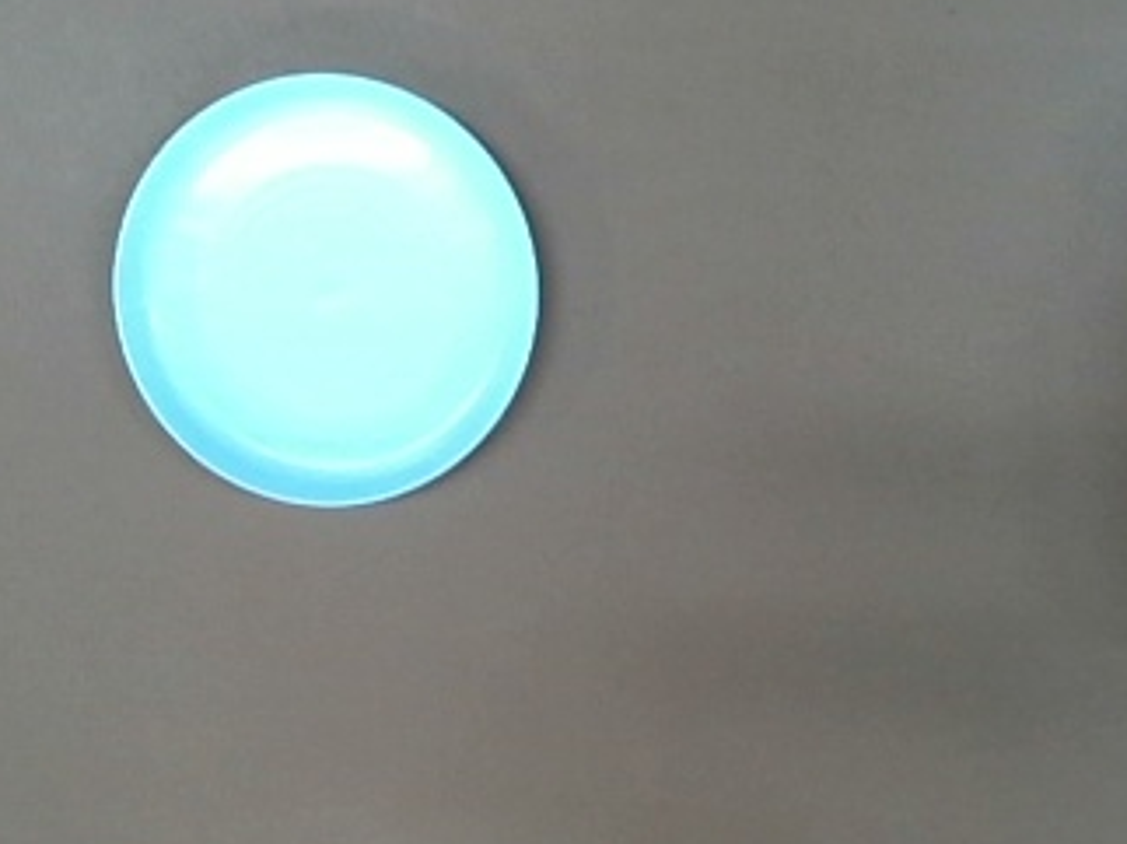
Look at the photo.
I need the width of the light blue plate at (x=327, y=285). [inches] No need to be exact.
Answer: Probably around 7 in.
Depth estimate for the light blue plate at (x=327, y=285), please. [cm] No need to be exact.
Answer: Around 60 cm.
